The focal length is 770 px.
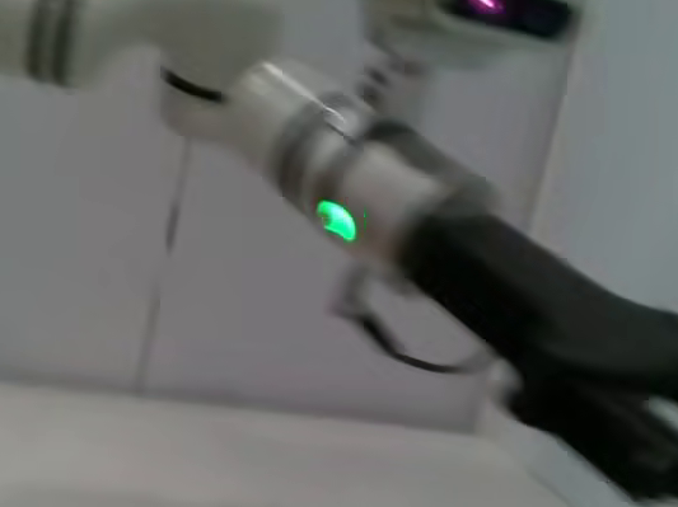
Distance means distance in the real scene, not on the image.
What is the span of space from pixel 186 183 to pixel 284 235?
105 mm

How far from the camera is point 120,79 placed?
66.5cm

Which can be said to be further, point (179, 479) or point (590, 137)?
point (590, 137)

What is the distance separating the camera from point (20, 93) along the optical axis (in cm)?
64.6

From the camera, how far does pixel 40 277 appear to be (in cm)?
68.2

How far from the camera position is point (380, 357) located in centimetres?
79.0

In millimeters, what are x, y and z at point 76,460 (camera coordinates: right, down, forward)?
(-175, 139, 521)

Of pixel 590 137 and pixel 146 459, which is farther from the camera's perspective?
pixel 590 137

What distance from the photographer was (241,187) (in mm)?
715

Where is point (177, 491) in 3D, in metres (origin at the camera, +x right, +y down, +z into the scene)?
(-0.107, 0.157, 0.515)

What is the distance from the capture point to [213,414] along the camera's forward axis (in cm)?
65.4

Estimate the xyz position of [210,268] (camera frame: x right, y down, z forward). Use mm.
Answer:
(-121, 14, 725)

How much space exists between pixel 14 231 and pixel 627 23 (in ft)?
1.890

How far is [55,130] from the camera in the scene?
658 mm

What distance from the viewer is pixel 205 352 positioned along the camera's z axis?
74.1cm

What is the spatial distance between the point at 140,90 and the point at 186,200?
0.104m

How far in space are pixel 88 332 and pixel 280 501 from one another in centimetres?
27.0

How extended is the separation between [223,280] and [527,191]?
0.322 metres

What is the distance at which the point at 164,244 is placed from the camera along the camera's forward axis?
0.709 meters

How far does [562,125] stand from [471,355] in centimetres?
25.1
